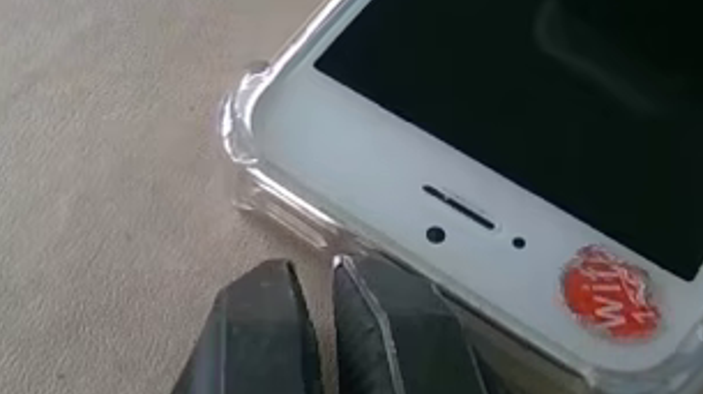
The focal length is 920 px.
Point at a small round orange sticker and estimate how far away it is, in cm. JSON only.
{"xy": [607, 296], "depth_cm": 9.4}
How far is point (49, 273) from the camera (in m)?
0.112
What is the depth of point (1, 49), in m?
0.136
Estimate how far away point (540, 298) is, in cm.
9.5
